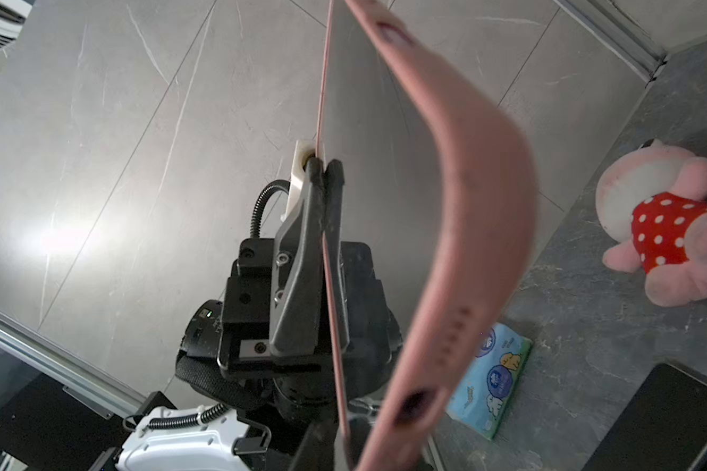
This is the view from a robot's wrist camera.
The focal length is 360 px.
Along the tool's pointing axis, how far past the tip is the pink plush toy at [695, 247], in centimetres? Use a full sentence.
The forward offset of the pink plush toy at [695, 247] from the gripper's fingertips along the gripper's pointing direction is 20.5 centimetres.
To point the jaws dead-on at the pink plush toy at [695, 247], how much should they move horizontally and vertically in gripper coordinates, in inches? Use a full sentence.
Aligning the claw with the pink plush toy at [695, 247] in gripper coordinates takes 11.0 inches right and 2.2 inches down.
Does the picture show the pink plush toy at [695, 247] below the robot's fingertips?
No.
